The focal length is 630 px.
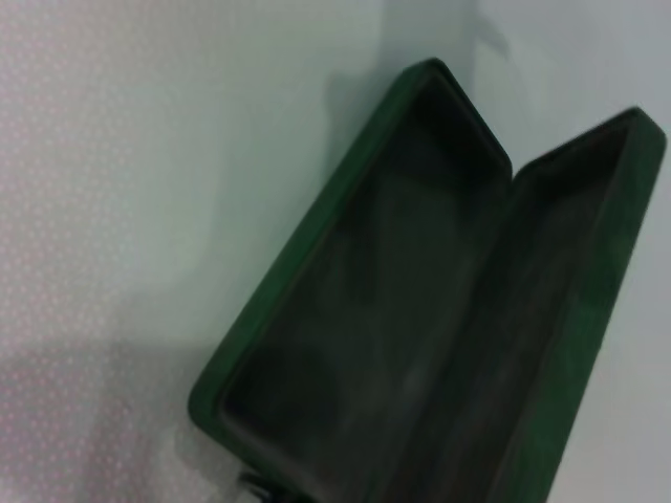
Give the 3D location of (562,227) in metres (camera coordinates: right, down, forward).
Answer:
(0.080, -0.009, 0.233)

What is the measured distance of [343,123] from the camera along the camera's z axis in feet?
0.782

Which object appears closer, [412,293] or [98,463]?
[98,463]

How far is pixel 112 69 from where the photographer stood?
0.187 m

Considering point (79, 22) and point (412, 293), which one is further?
point (412, 293)

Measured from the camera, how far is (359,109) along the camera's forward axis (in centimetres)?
24.3

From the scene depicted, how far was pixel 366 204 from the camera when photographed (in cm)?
23.1

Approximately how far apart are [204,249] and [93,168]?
4.0 cm

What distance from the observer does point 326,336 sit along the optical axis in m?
0.217

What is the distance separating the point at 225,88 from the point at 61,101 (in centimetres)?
5.2

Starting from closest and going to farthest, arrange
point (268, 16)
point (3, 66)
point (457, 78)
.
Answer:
point (3, 66), point (268, 16), point (457, 78)

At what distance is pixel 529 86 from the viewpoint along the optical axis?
1.025 feet

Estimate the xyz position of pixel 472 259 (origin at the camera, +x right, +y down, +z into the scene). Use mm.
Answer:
(53, 3, 262)

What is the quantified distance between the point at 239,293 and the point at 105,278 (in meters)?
0.043

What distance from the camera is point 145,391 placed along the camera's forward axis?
0.614ft

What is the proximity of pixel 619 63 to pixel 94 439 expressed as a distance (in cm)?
34.0

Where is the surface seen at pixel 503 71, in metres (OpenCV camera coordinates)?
(0.076, -0.085, 0.300)

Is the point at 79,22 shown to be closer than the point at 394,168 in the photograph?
Yes

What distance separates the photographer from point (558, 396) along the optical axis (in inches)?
6.70

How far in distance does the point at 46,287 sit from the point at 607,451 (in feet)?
0.948

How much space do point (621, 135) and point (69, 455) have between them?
19.9 centimetres

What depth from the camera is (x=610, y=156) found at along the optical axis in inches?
8.76

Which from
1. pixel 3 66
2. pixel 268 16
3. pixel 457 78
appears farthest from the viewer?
pixel 457 78
